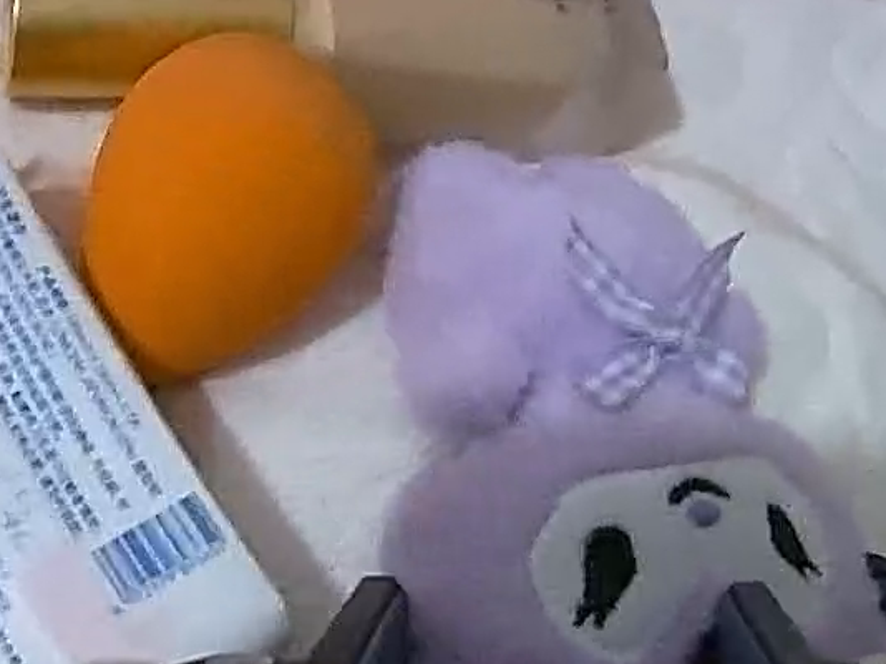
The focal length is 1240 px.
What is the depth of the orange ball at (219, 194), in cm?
17.3
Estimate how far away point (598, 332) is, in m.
0.17
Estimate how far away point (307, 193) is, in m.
0.17
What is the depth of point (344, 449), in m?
0.18
